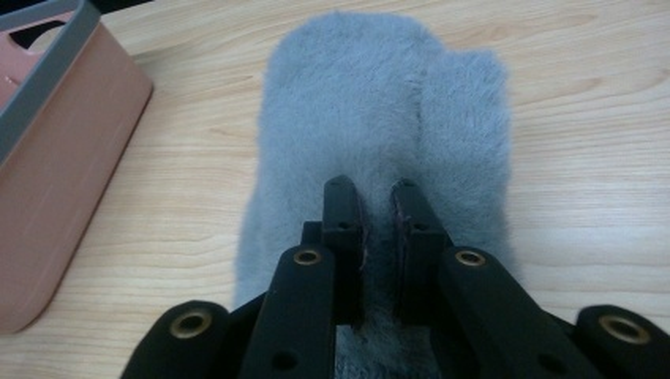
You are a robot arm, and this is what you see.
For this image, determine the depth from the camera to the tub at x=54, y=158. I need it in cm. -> About 24.3 centimeters from the camera.
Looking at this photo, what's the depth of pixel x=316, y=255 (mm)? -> Depth: 70 millimeters.
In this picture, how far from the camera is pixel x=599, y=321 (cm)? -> It's roughly 5.3 centimeters from the lens.
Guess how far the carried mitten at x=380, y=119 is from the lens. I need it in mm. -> Approximately 102 millimeters.
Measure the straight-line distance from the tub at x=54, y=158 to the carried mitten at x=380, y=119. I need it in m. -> The distance is about 0.256 meters.
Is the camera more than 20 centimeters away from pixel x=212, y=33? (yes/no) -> Yes
